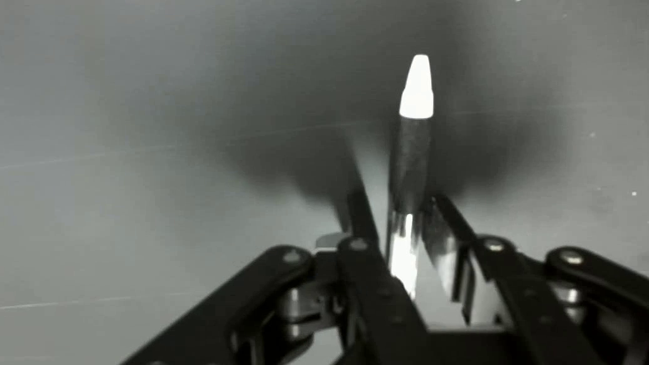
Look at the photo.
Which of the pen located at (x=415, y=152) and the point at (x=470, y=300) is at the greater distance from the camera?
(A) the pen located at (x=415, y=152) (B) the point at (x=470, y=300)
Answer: A
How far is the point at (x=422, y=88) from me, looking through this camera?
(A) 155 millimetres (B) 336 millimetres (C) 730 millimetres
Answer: A
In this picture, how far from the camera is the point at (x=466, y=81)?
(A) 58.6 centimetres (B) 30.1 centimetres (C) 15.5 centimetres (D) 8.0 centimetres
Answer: C
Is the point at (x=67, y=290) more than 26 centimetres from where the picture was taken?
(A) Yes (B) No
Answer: B
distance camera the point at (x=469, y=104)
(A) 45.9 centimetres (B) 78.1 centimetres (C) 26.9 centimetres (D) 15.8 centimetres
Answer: D
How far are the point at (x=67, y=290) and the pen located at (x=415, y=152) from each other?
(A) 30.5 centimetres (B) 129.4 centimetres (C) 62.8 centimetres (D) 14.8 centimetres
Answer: D
